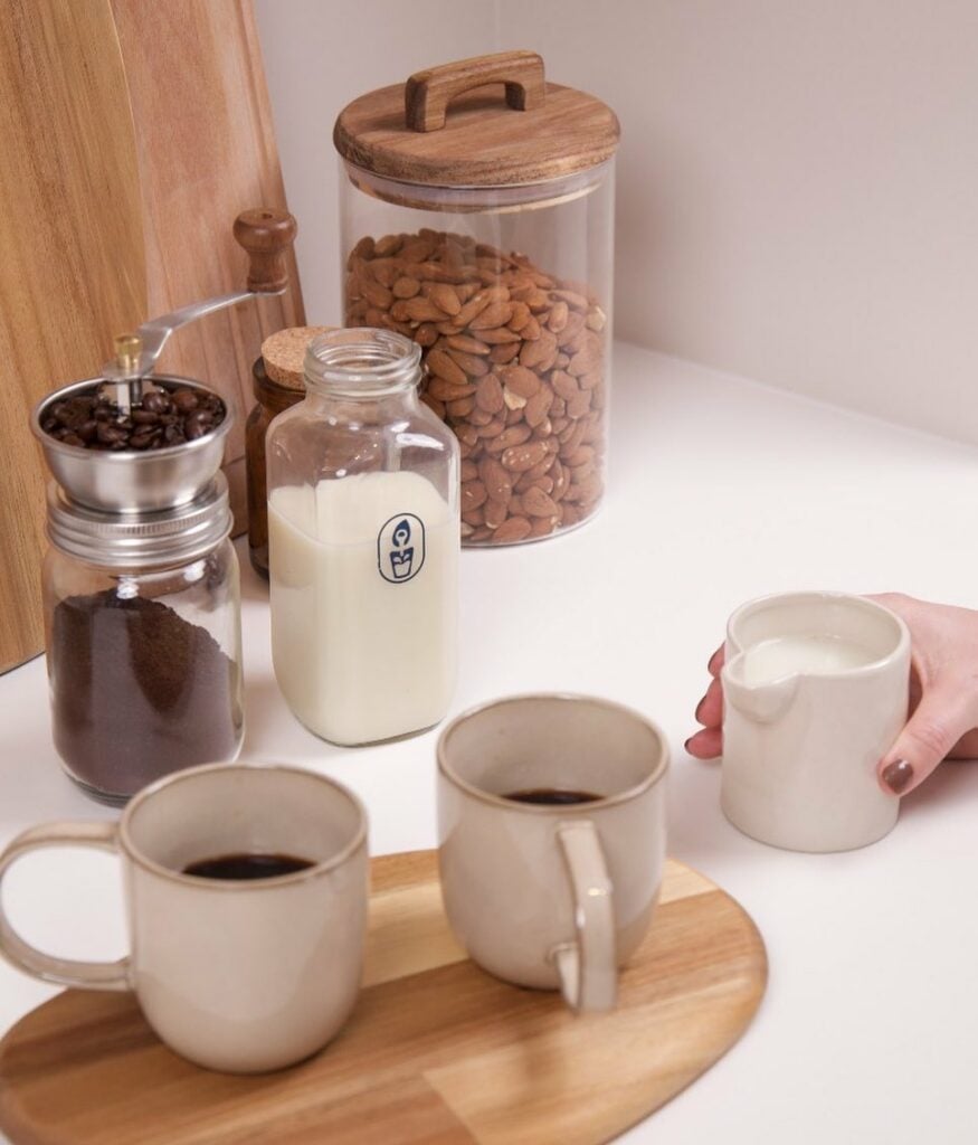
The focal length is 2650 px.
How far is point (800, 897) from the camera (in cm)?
103.1
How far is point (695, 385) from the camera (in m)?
1.48
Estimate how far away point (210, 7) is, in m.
1.25
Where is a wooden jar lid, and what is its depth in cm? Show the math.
Pixel: (477, 125)
Edges: (333, 130), (617, 123)
Apparent size = √((617 - 333)² + (130 - 123)²) = 284 px
Actual size ≈ 13.3 cm
Distance from the camera = focal length · actual size / apparent size = 2650 · 13.3 / 284 = 124.1 cm
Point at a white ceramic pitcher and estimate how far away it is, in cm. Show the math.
Pixel: (812, 718)
Edges: (803, 849), (822, 592)
Apparent size = √((822 - 803)² + (849 - 592)²) = 258 px
Actual size ≈ 10.2 cm
Distance from the camera = focal length · actual size / apparent size = 2650 · 10.2 / 258 = 104.8 cm
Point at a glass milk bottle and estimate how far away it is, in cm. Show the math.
Pixel: (363, 543)
Edges: (360, 331), (367, 740)
Apparent size = √((367 - 360)² + (740 - 331)²) = 409 px
Actual size ≈ 17.1 cm
Distance from the camera = focal length · actual size / apparent size = 2650 · 17.1 / 409 = 110.8 cm
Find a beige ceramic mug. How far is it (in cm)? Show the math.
Pixel: (552, 850)
Edges: (546, 697), (575, 1010)
Apparent size = √((575 - 546)² + (1010 - 697)²) = 314 px
Actual size ≈ 11.1 cm
Distance from the camera = focal length · actual size / apparent size = 2650 · 11.1 / 314 = 93.7 cm
